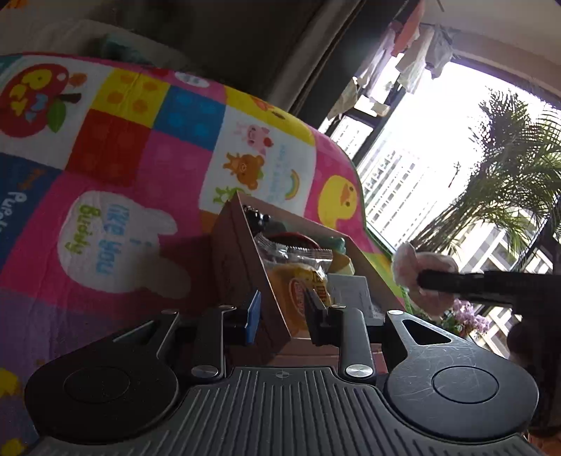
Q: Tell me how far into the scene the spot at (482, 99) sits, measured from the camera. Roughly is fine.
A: The spot at (482, 99) sits about 158 cm away.
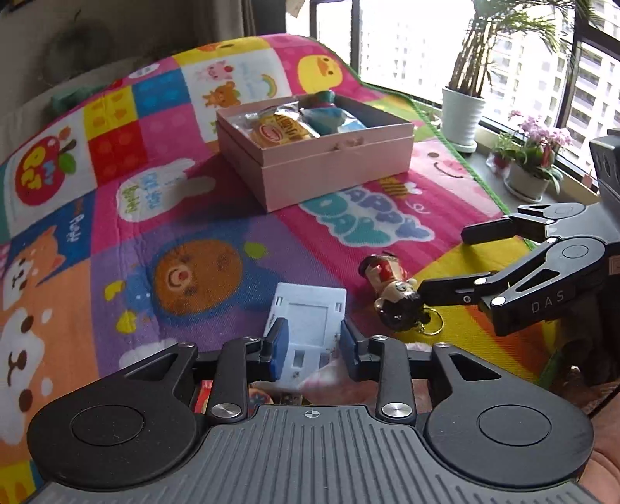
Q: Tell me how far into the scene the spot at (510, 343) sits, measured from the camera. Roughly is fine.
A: The spot at (510, 343) sits about 17 cm away.
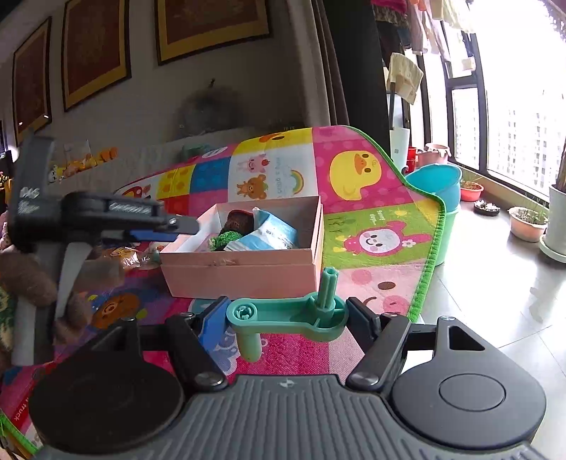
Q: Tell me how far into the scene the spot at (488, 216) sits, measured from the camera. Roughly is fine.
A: The spot at (488, 216) sits about 164 cm away.
